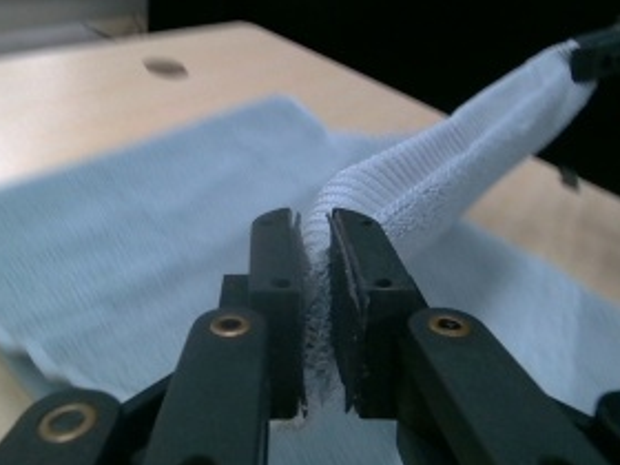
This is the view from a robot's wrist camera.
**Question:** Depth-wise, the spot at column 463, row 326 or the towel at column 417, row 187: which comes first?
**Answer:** Going with the spot at column 463, row 326.

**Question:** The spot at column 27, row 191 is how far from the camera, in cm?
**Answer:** 30.6 centimetres.

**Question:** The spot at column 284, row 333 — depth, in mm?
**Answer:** Close to 81 millimetres.

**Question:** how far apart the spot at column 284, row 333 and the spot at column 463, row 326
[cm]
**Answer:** About 2.8 centimetres apart.

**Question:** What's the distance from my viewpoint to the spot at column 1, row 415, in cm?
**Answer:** It's 21.4 centimetres away.

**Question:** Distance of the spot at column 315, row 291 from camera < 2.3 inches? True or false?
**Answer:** False.

